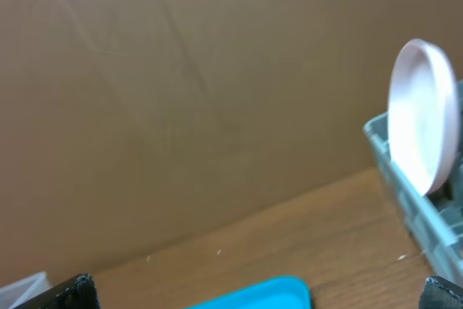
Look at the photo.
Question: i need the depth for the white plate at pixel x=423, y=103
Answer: ~423 millimeters

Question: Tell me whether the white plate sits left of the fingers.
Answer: No

